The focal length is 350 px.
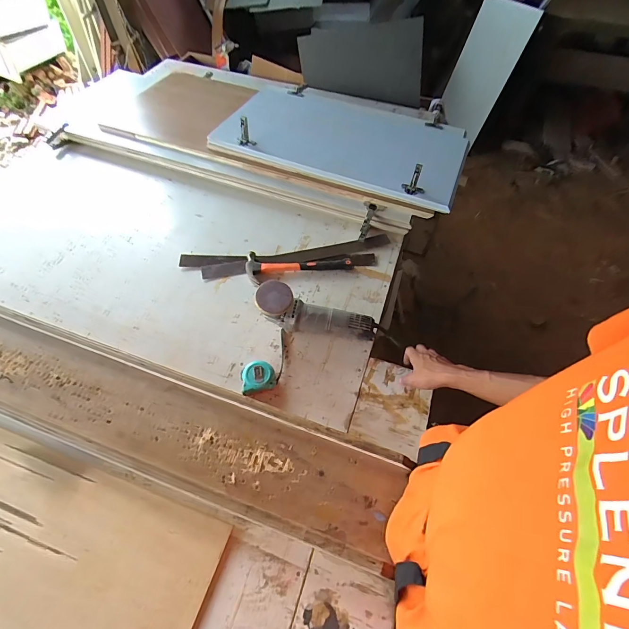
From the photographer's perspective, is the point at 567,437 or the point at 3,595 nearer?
the point at 567,437

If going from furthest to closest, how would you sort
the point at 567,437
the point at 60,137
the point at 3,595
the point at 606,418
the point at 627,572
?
the point at 60,137
the point at 3,595
the point at 567,437
the point at 606,418
the point at 627,572

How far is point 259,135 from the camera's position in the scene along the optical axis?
1361 mm

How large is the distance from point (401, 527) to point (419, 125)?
48.99 inches

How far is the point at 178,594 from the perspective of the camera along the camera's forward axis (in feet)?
1.76

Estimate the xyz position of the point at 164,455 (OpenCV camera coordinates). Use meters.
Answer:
(-0.272, 0.256, 0.630)

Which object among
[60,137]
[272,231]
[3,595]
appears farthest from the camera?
[60,137]

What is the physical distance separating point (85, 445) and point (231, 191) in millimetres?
796

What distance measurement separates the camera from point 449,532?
1.207 feet

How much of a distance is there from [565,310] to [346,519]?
160.8 centimetres

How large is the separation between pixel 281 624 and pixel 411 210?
0.95m

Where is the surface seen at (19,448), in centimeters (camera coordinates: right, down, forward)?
(-54.2, 24.6, 64.0)

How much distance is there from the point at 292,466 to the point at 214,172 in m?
0.92

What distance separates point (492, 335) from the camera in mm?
1712

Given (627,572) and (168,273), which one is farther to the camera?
(168,273)

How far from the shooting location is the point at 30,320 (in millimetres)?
763

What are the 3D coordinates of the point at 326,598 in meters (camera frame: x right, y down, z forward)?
(0.018, 0.441, 0.542)

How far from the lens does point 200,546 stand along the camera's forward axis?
1.866 feet

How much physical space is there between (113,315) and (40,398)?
224mm

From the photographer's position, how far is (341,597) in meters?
0.54

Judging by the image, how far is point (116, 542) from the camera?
56.9 centimetres

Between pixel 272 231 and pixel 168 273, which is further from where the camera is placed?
pixel 272 231

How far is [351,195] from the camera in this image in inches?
40.14
